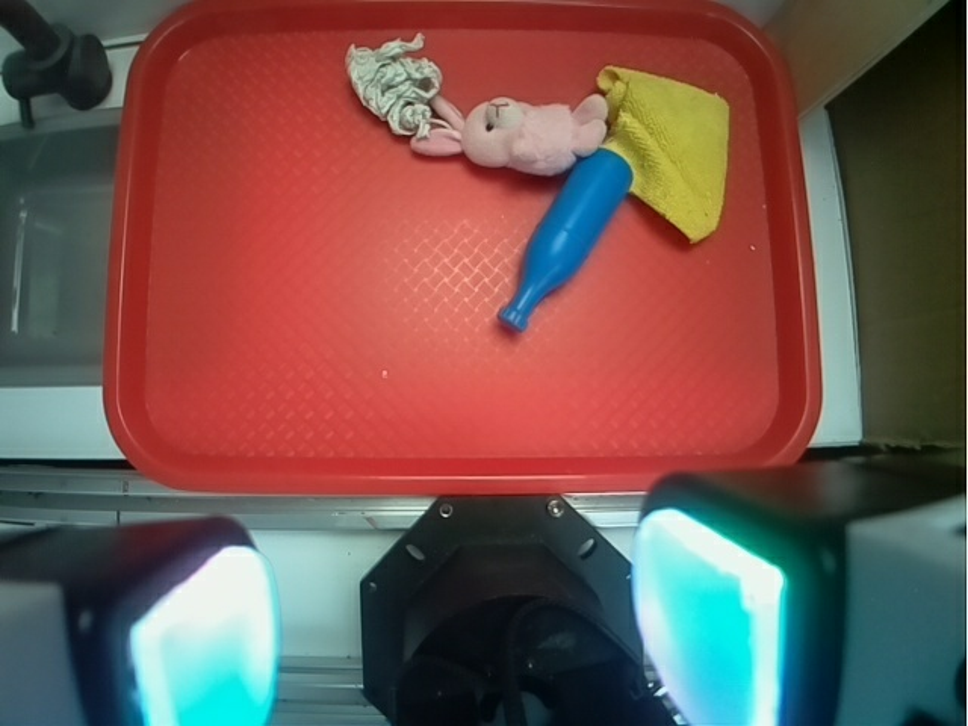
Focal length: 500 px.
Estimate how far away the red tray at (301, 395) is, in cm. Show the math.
Real size ≈ 39.7 cm
Edge pixels: (111, 248), (809, 248)
Size in pixels = 809 − 111 = 698 px
Distance from the camera = focal length × real size ÷ size in pixels = 500 × 39.7 ÷ 698 = 28.4 cm
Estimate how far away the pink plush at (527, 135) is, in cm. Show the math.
Real size ≈ 9.7 cm
Edge pixels: (427, 138), (605, 134)
Size in pixels = √((605 − 427)² + (138 − 134)²) = 178 px
Distance from the camera = focal length × real size ÷ size in pixels = 500 × 9.7 ÷ 178 = 27.2 cm
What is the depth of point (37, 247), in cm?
27.9
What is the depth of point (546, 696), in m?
0.19
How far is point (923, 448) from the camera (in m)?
0.26
